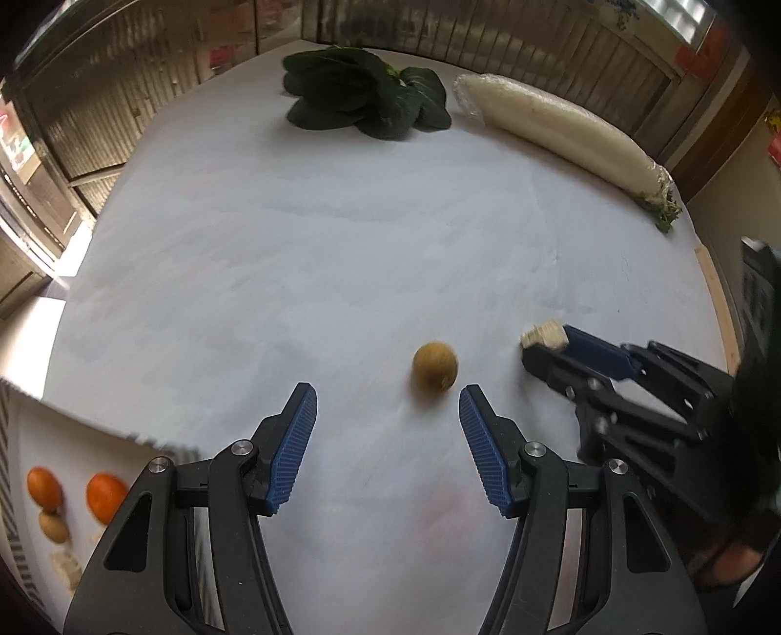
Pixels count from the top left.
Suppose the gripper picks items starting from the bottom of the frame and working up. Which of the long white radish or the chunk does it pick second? the long white radish
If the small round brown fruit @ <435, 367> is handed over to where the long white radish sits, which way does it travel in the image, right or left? right
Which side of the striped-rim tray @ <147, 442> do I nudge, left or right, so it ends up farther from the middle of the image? right
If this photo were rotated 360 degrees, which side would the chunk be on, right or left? right
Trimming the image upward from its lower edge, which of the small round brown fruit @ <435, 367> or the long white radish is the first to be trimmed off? the small round brown fruit
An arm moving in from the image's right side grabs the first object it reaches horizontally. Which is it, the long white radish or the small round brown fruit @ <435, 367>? the long white radish
